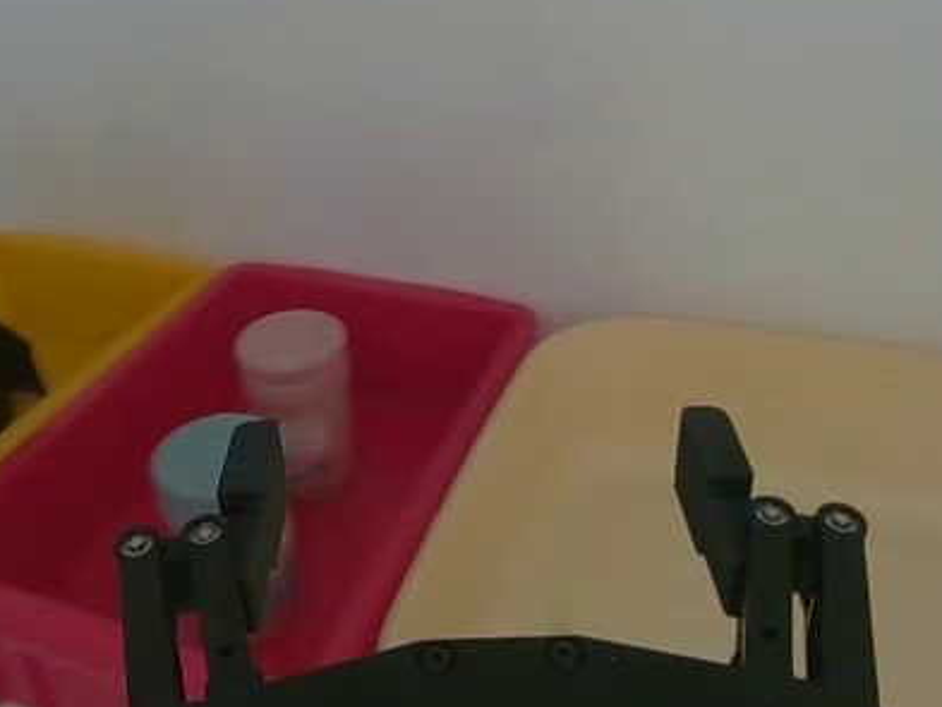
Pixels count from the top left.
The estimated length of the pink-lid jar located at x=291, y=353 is 0.086 meters.
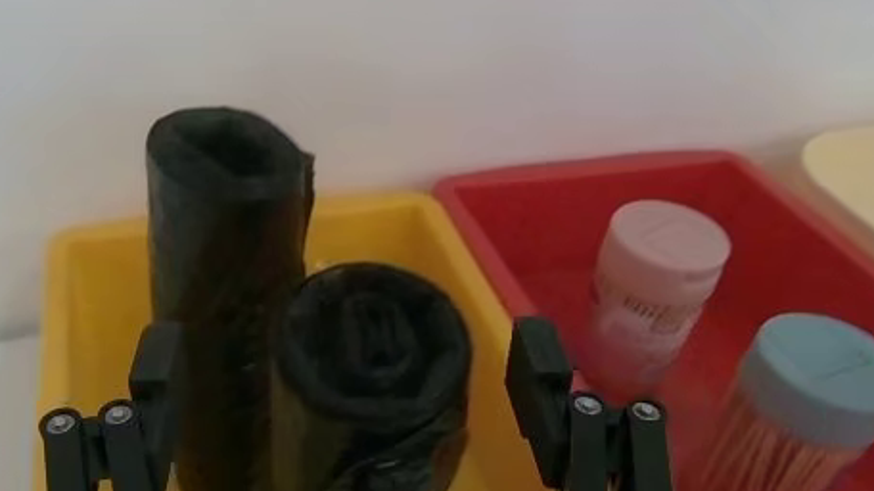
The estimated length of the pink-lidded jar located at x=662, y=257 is 0.096 meters.
